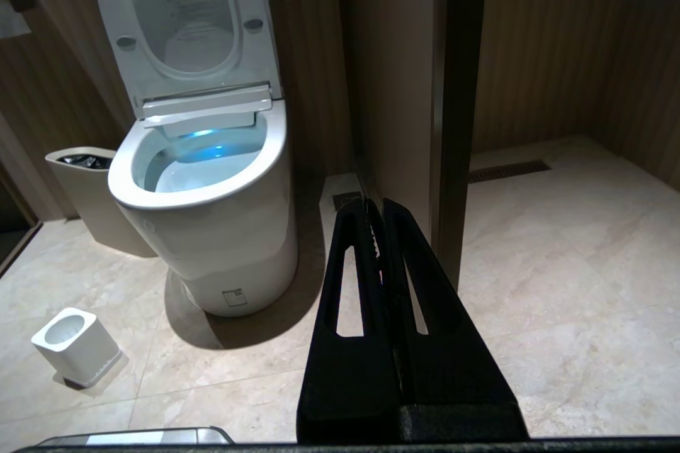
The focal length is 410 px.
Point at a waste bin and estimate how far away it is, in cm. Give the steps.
Location: (96, 212)
Endpoints: (77, 147), (118, 250)
Size in the image = √((118 − 77)² + (250 − 147)²) = 111 px
Real size ≈ 33.8 cm
Distance = focal length × real size ÷ size in the image = 410 × 33.8 ÷ 111 = 124.8 cm
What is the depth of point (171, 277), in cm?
116.3
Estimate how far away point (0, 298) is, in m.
1.16
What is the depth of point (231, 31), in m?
1.04
